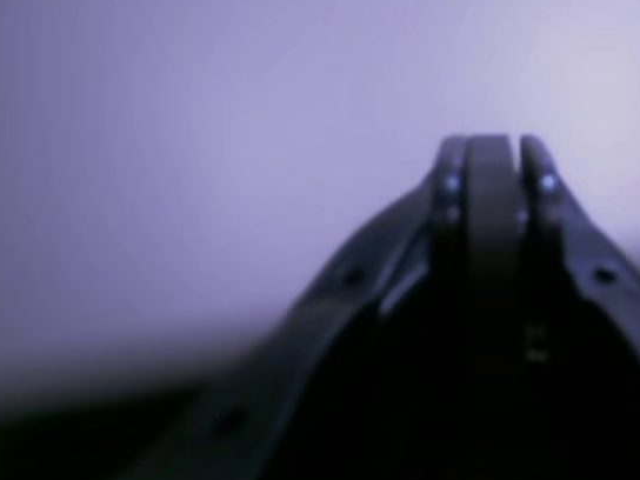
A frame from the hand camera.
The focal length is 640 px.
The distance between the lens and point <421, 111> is 0.166 metres.
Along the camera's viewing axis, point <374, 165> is 0.167 metres out.
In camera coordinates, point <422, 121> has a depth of 0.166 metres.
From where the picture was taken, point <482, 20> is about 0.166 metres away.
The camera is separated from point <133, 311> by 0.177 metres.
